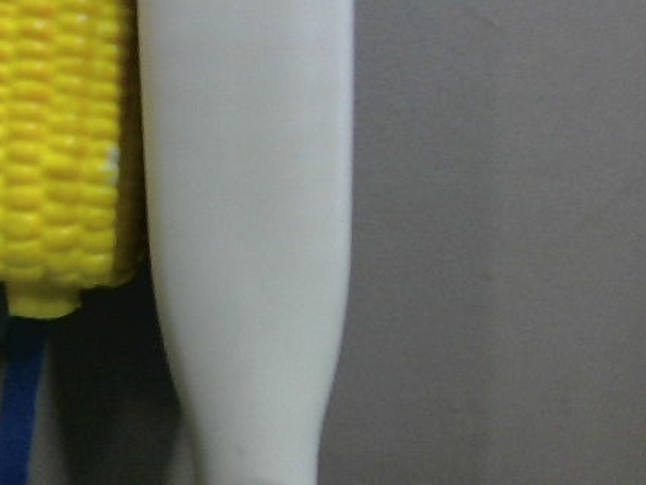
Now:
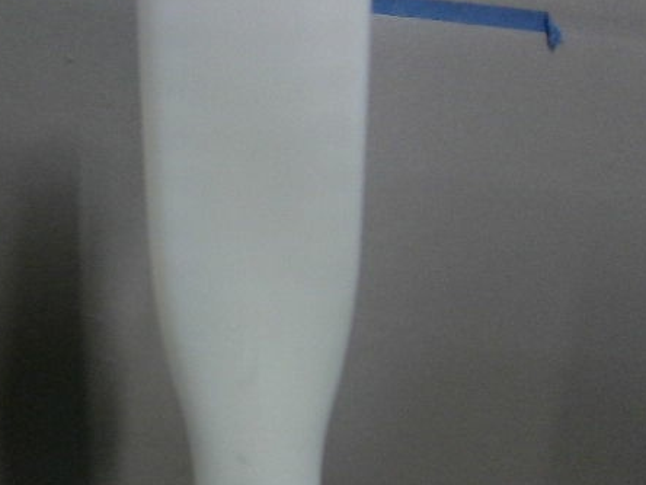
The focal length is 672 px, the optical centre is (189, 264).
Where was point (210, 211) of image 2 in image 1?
moved
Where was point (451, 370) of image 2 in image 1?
out of view
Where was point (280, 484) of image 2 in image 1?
moved
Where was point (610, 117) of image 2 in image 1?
out of view
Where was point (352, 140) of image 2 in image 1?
moved
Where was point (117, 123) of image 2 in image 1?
out of view
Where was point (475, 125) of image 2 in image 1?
out of view
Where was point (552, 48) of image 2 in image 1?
out of view
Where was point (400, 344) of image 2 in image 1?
out of view
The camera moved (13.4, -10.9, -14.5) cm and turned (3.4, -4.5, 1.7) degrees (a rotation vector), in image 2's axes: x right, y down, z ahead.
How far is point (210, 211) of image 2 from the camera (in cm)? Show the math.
Same point in image 1: it moved, so can't triangulate
Depth by eye ~ 12.0 cm
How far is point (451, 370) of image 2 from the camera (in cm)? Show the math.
Same point in image 1: out of view, so can't triangulate
Depth by eye ~ 33.5 cm
